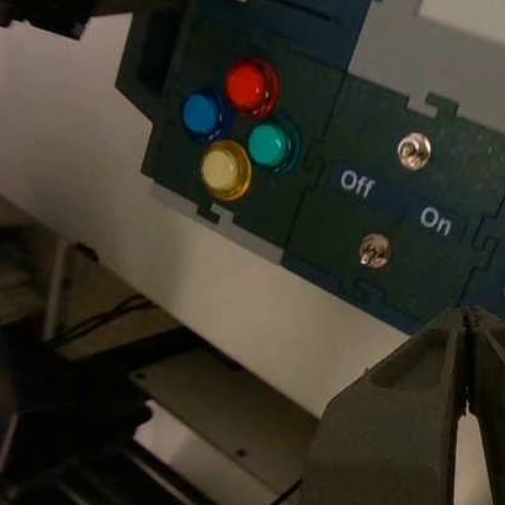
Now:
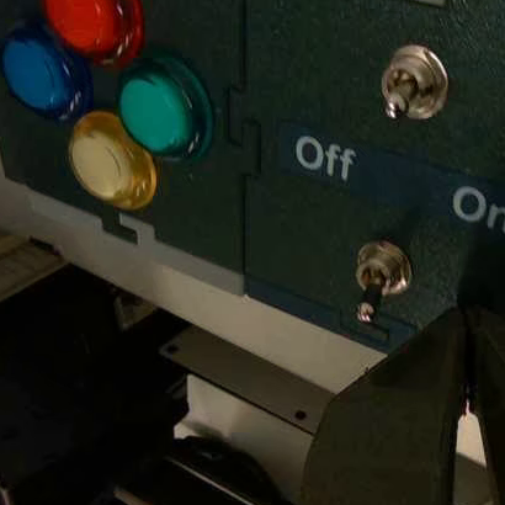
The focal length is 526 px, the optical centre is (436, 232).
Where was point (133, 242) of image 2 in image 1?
[215, 222]
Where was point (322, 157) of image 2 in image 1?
[355, 182]
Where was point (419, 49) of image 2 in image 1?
[420, 135]
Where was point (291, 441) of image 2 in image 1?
[228, 472]
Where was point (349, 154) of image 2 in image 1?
[371, 183]
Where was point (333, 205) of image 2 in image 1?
[354, 210]
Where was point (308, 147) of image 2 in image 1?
[349, 176]
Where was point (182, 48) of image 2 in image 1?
[294, 116]
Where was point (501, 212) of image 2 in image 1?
[445, 223]
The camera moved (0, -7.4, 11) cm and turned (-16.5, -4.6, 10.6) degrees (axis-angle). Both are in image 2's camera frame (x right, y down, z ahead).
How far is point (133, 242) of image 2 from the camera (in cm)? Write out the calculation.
Match in image 1: (215, 222)
Lens distortion: small
Corrected for the turn = (215, 222) rotated by (16.5, 4.6, -10.6) degrees = (244, 107)
Parallax in y = 107 − 242 = -135 px
Pixels from centre = 107 − 232 = -125 px
Depth = (focal length × move down − pixels from centre × move ahead) / parallax = (526 × (-7.4) − (-125) × 11) / (-135) = (-3892.4 − (-1375)) / (-135) = -2517.4 / (-135) = 18.6 cm
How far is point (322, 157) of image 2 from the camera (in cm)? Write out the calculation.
Match in image 1: (355, 182)
Lens distortion: small
Corrected for the turn = (355, 182) rotated by (16.5, 4.6, -10.6) degrees = (371, 36)
Parallax in y = 36 − 157 = -121 px
Pixels from centre = 36 − 232 = -196 px
Depth = (focal length × move down − pixels from centre × move ahead) / parallax = (526 × (-7.4) − (-196) × 11) / (-121) = (-3892.4 − (-2156)) / (-121) = -1736.4 / (-121) = 14.4 cm
